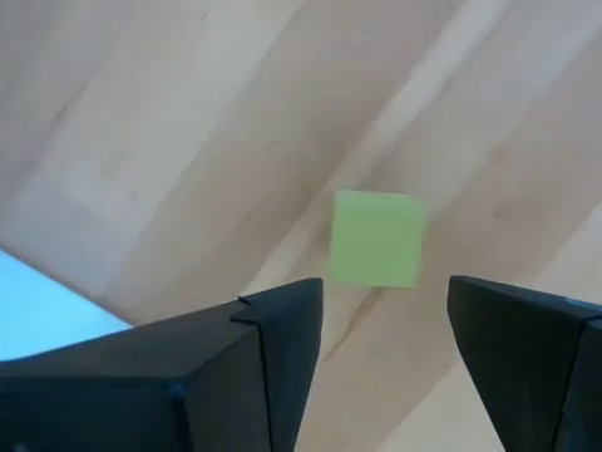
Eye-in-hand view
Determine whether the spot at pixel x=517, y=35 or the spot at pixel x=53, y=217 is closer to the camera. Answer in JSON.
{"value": "spot at pixel x=517, y=35"}
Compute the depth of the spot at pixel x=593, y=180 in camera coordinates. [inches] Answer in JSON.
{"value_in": 6.0}
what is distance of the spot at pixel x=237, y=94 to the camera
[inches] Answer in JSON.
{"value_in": 6.2}
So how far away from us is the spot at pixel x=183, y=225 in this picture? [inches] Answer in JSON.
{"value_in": 6.6}
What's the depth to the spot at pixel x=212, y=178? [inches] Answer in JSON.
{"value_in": 6.4}
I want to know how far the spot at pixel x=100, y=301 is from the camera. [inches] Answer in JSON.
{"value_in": 6.9}
